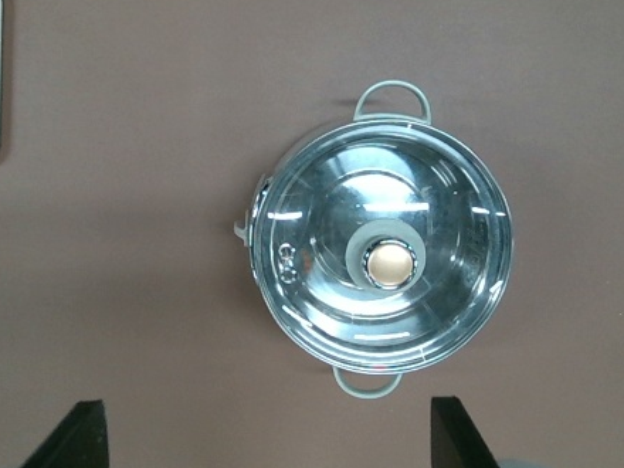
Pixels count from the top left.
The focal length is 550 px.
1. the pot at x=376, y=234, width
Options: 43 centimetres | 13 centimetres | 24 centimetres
24 centimetres
